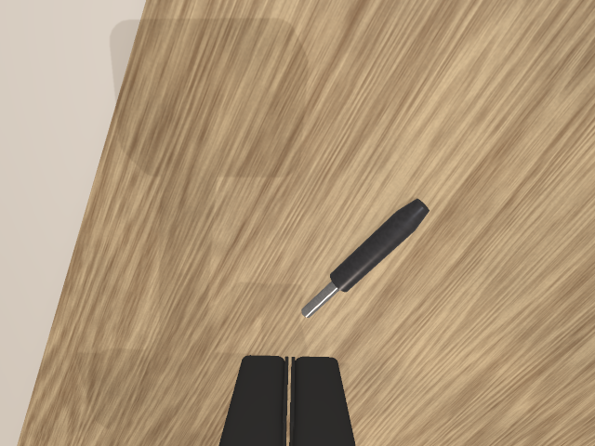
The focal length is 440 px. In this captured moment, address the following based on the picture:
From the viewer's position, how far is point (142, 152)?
13.0 cm

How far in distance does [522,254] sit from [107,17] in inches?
5.48

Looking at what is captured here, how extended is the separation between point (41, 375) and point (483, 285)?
0.17 meters

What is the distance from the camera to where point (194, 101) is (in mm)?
122

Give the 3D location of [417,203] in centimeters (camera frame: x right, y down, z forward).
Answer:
(3.5, -0.6, 12.9)

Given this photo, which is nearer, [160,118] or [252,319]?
[160,118]

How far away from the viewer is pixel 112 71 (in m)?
0.12

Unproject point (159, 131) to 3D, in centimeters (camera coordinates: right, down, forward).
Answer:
(-4.0, -2.6, 12.7)

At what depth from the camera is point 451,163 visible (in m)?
0.13

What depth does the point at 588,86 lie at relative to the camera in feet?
0.38

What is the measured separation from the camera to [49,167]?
134 millimetres

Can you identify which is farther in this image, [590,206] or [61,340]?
[61,340]

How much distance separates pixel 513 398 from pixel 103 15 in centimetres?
19.3

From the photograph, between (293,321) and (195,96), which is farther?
(293,321)

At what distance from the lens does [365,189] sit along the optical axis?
0.437 ft

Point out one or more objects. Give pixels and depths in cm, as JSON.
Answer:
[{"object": "plug", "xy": [370, 253], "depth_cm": 13.5}]

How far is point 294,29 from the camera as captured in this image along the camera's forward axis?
0.11m

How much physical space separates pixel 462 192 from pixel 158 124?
0.09 metres
